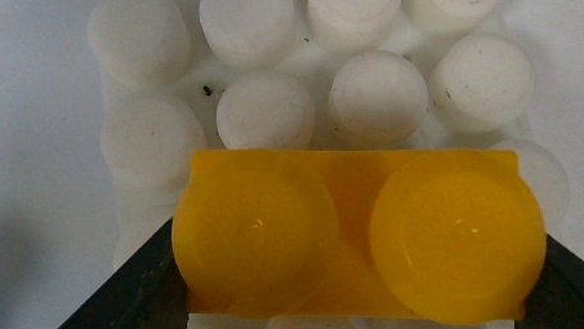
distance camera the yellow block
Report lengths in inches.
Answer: 3.2 inches
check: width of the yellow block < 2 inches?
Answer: yes
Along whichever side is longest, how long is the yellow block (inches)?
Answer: 2.3 inches
